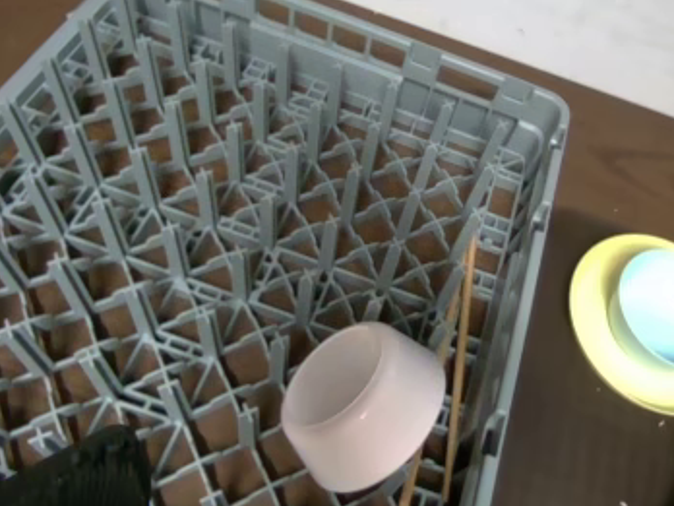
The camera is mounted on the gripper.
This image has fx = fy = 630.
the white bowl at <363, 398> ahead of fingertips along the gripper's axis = 24.1 centimeters
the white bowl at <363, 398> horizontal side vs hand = Left
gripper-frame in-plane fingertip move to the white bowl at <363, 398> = Left 4.4 centimeters; down 19.1 centimeters
